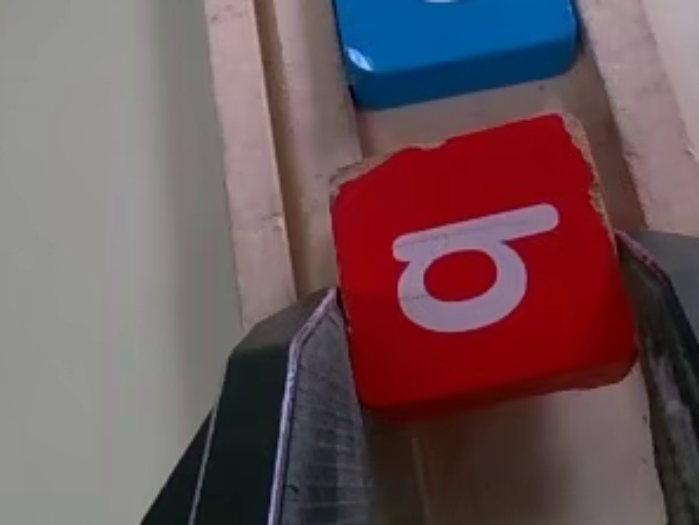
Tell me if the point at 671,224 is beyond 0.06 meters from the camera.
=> yes
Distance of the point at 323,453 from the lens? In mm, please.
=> Its depth is about 80 millimeters.
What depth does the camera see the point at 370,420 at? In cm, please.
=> Maybe 11.3 centimeters.
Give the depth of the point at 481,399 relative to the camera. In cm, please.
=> It's about 9.4 centimeters away.
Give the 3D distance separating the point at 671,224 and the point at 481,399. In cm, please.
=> Looks like 3.7 centimeters.
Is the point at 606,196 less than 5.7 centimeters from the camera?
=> no
